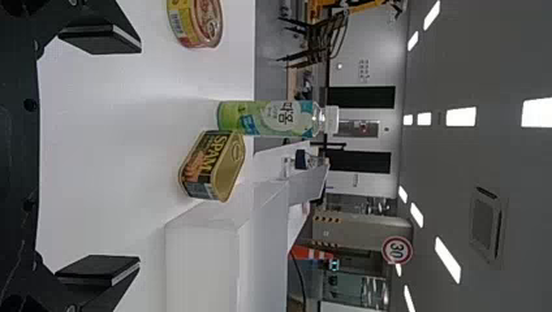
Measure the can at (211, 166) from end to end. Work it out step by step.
Physical size ~ 9.3 cm
Opposite edges: (199, 198), (225, 131)
Size in pixels = sqrt((225 - 199)**2 + (198 - 131)**2) = 72 px
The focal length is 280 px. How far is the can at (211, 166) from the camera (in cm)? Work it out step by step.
Distance = focal length * physical size / size in pixels = 280 * 9.3 / 72 = 36.2 cm
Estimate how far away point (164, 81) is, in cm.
30.8
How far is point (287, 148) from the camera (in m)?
1.38
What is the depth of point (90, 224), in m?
0.23
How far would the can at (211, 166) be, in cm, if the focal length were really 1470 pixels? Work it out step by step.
Distance = focal length * physical size / size in pixels = 1470 * 9.3 / 72 = 189.9 cm
